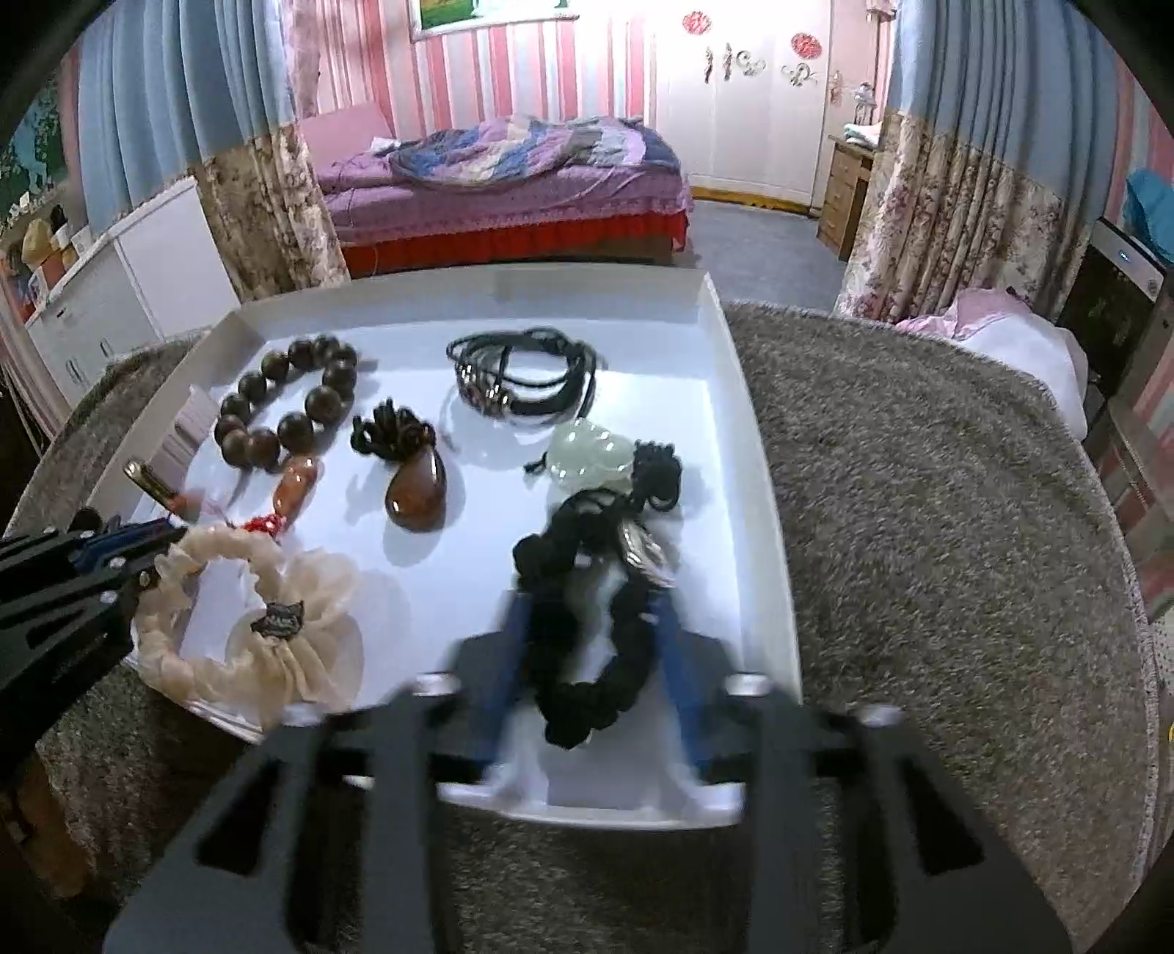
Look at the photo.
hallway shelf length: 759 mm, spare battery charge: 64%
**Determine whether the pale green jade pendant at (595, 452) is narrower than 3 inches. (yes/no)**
Yes

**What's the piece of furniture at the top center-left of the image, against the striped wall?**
It's a bed with a pink-purple sheet and a rumpled quilt on it.

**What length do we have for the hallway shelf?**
The hallway shelf is 759 mm long.

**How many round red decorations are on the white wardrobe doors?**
There are two round red decorations on the doors.

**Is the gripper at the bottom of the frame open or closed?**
It's open, with a gap between its two fingers.

